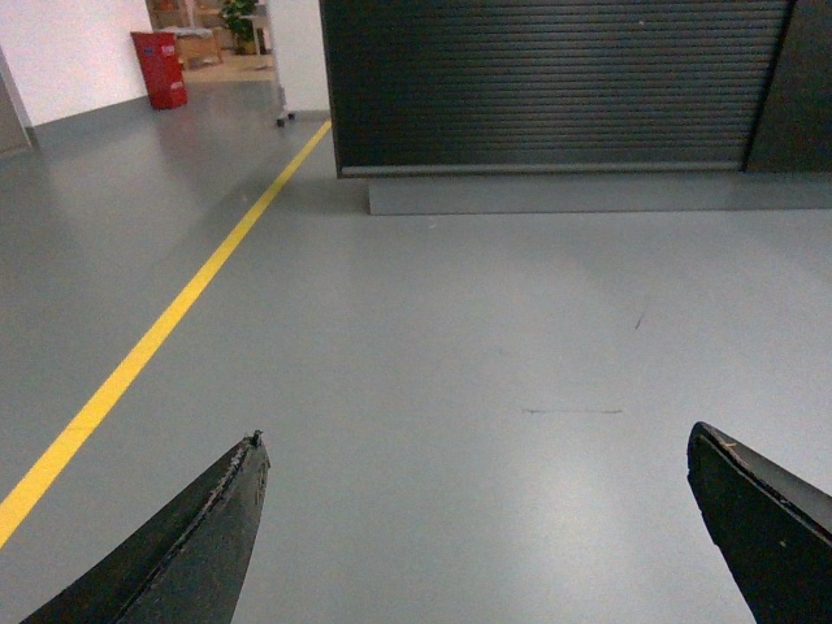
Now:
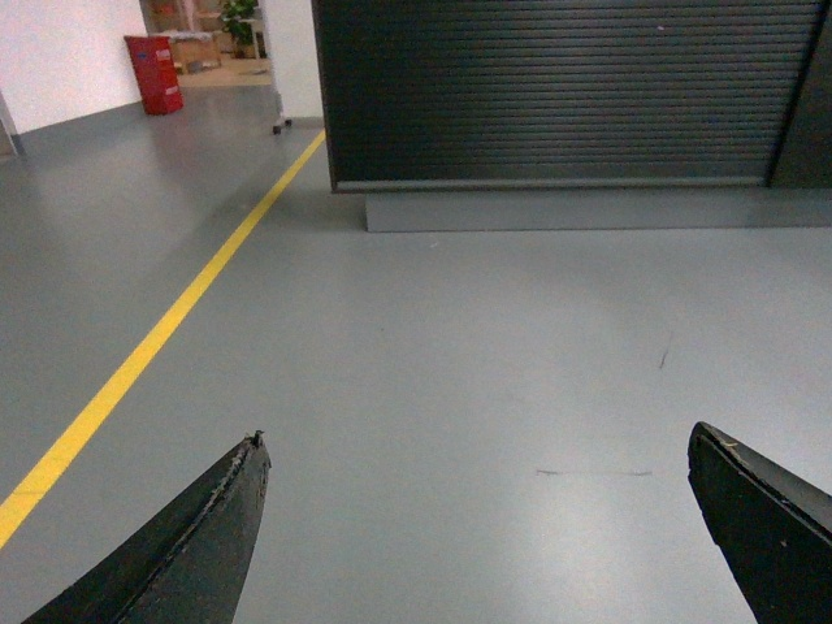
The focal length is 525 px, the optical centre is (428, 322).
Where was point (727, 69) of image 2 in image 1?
[704, 61]
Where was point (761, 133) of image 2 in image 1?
[735, 120]
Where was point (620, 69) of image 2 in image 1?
[606, 61]
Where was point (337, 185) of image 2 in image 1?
[342, 170]
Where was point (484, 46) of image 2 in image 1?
[479, 39]
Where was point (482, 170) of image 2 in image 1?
[478, 156]
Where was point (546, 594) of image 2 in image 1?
[533, 507]
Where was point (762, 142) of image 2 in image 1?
[738, 129]
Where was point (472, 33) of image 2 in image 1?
[468, 27]
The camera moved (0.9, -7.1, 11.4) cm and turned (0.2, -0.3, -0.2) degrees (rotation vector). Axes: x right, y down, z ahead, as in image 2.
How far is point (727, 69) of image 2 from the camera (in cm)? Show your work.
Match in image 1: (704, 61)
Lens distortion: small
Without the rotation = (704, 61) rotated by (-0.2, 0.3, 0.2) degrees = (708, 64)
Disparity in x = 708 - 727 = -19 px
Pixels from centre = 708 - 428 = 280 px
Depth = (focal length * move right - pixels from centre * move ahead) / disparity = (525 * 0.9 - 280 * 11.4) / (-19) = (472.5 - 3192) / (-19) = -2719.5 / (-19) = 143.1 cm
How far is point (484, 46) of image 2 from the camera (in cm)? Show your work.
Match in image 1: (479, 39)
Lens distortion: small
Without the rotation = (479, 39) rotated by (-0.2, 0.3, 0.2) degrees = (483, 41)
Disparity in y = 41 - 46 = -5 px, too small to triangulate
Depth: about 141.1 cm
